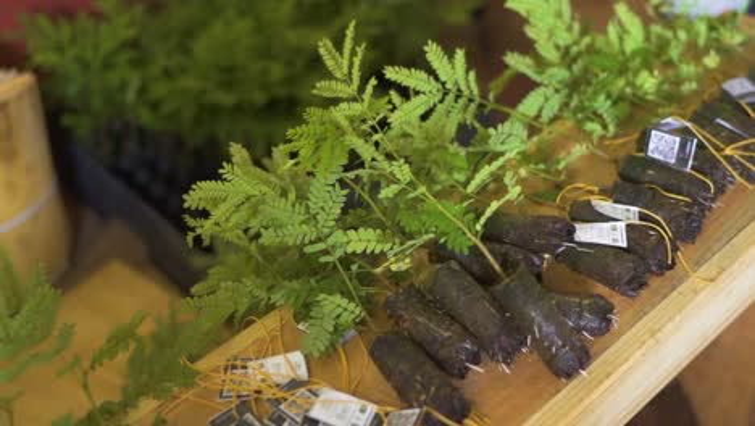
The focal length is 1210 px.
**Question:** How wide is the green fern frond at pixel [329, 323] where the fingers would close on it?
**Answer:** 3.6cm

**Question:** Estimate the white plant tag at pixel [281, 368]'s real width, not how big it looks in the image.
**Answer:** 2.5cm

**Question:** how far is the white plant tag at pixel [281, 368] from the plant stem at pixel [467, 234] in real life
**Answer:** 21.3cm

